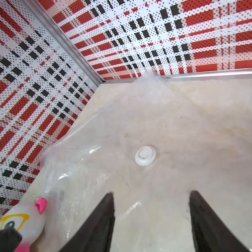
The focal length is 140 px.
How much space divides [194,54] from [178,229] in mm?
439

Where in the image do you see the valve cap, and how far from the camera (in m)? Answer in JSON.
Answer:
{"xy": [145, 155], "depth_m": 0.365}

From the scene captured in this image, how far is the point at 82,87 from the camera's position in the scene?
731 mm

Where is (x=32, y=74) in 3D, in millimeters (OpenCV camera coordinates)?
(-339, -179, 590)

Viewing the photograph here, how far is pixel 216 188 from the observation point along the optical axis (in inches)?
9.47

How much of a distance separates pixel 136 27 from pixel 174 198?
18.33 inches

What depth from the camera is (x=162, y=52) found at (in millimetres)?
466

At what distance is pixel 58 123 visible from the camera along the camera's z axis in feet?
2.218

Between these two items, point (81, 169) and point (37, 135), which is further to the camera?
point (37, 135)

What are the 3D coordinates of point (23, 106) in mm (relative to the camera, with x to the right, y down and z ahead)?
(-365, -66, 587)

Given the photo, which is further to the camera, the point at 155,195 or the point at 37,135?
the point at 37,135

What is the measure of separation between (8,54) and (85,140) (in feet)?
1.188

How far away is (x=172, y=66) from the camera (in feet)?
1.608

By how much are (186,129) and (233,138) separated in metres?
0.103

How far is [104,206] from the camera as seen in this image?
84 millimetres

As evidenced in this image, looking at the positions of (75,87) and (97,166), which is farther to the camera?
(75,87)

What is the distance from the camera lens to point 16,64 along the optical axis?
0.555 meters

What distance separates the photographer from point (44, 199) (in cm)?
42.2
